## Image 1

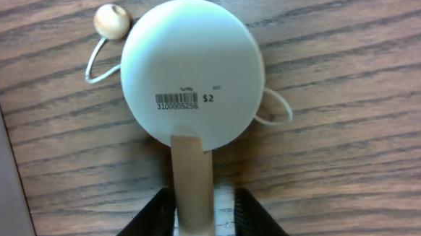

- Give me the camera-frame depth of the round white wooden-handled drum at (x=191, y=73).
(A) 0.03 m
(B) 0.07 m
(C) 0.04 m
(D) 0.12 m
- (B)
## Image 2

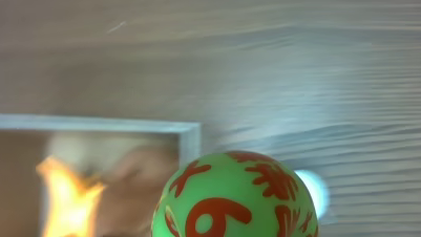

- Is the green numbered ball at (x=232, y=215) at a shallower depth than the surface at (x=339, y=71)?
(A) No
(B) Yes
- (B)
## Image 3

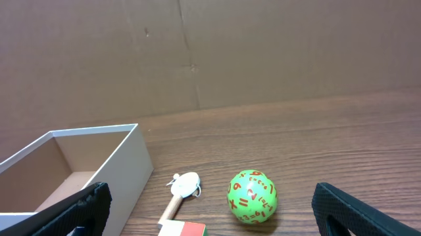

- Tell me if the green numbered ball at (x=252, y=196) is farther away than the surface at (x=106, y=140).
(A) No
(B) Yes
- (A)
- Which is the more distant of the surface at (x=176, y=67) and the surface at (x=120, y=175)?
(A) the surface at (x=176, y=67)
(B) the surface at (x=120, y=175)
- (A)
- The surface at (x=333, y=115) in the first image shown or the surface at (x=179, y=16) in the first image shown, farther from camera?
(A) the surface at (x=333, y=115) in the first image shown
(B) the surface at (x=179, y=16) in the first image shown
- (A)
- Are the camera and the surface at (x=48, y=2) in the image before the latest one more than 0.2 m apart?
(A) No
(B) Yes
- (B)
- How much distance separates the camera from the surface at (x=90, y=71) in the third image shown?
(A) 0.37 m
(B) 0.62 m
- (B)
